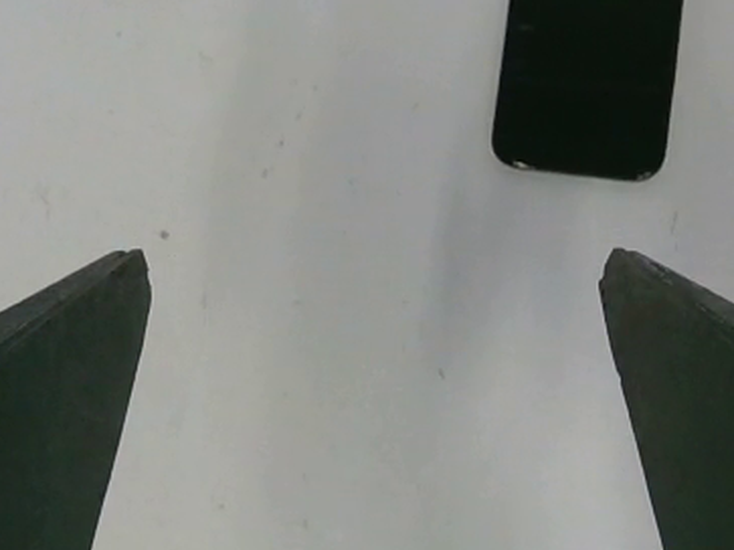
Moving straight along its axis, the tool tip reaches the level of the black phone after 186 mm.
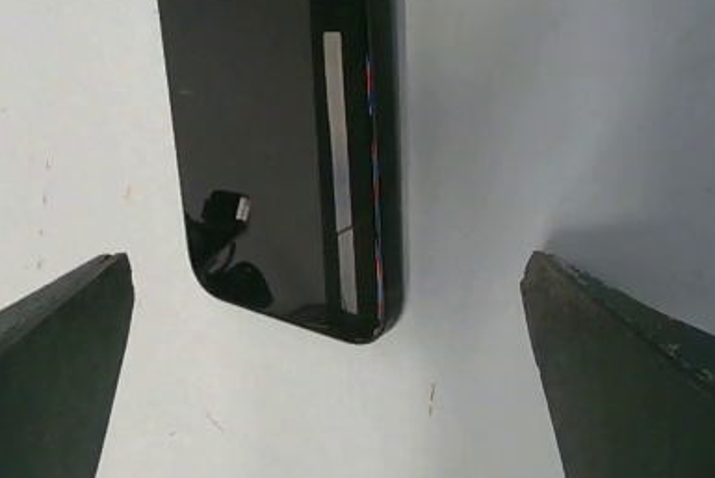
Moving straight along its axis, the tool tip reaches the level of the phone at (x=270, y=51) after 55 mm.
